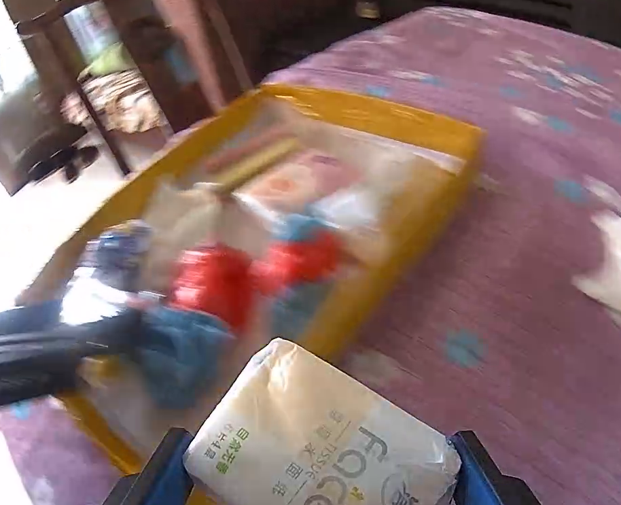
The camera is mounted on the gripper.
- the spot at pixel (332,68) range from camera (cm): 48.3
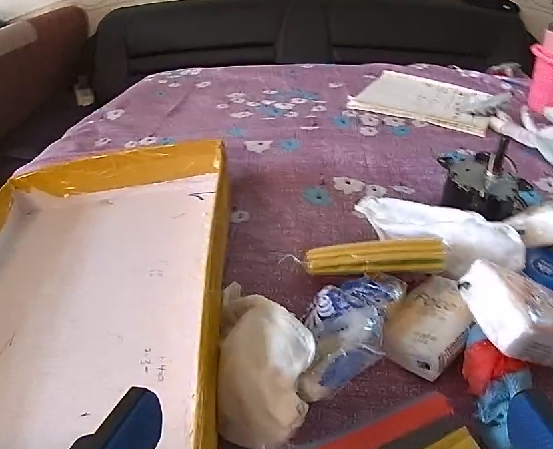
- the spot at pixel (333,151) range from camera (cm): 41.7
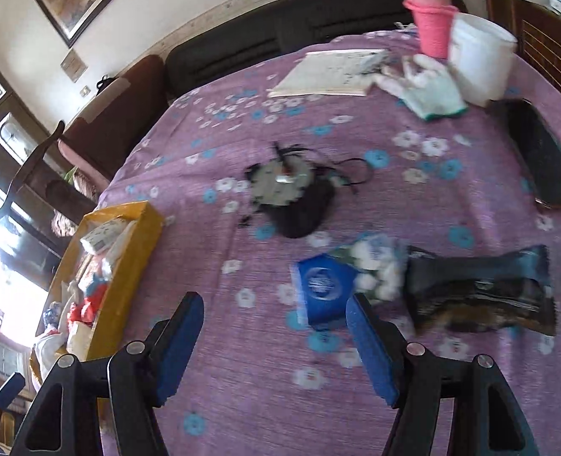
- the spot at pixel (177,364) range from camera (cm): 7.8
